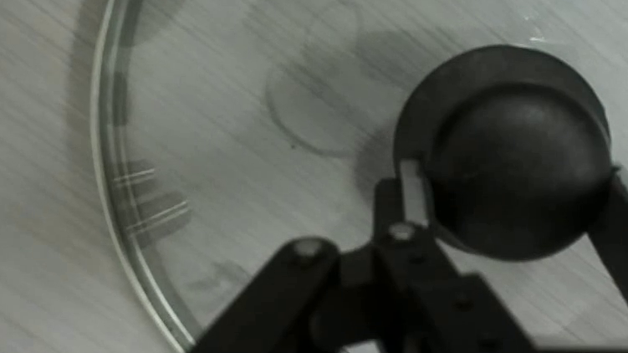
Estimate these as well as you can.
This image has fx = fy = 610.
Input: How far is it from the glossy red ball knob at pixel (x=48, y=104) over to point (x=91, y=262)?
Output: I'd need a view that shows the glossy red ball knob, and this one doesn't.
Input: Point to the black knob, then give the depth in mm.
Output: (x=519, y=156), 144 mm
